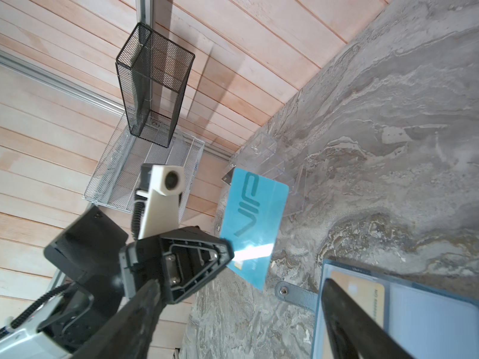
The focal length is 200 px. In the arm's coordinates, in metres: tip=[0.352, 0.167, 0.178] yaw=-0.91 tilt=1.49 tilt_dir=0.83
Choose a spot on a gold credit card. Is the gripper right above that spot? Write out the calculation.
Gold credit card: at (365, 290)
Spot straight below the gripper: (437, 339)
Gap right in the picture ~ -0.032 m
Gap up in the picture ~ 0.042 m
Picture right, in the arm's axes = (cos(yaw), sin(yaw)) = (cos(-0.91), sin(-0.91)) = (0.614, -0.790)
Picture up, in the arm's axes = (-sin(yaw), cos(yaw)) = (0.790, 0.614)
Move = gap right * picture right + gap up * picture up = -0.032 * (0.614, -0.790) + 0.042 * (0.790, 0.614) = (0.014, 0.051) m
New position = tip + move = (0.352, 0.167) + (0.014, 0.051) = (0.366, 0.218) m
Length of the move = sqrt(0.014**2 + 0.051**2) = 0.053 m
Lined up (within 0.02 m)? 0.053 >= 0.02, so no
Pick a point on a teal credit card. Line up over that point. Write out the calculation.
Teal credit card: at (257, 195)
Spot straight below the gripper: (437, 339)
Gap right in the picture ~ -0.005 m
Gap up in the picture ~ 0.078 m
Picture right, in the arm's axes = (cos(yaw), sin(yaw)) = (cos(-0.91), sin(-0.91)) = (0.614, -0.790)
Picture up, in the arm's axes = (-sin(yaw), cos(yaw)) = (0.790, 0.614)
Move = gap right * picture right + gap up * picture up = -0.005 * (0.614, -0.790) + 0.078 * (0.790, 0.614) = (0.059, 0.052) m
New position = tip + move = (0.352, 0.167) + (0.059, 0.052) = (0.411, 0.219) m
Length of the move = sqrt(0.059**2 + 0.052**2) = 0.079 m
Lined up before moving (within 0.02 m)? 0.079 >= 0.02, so no
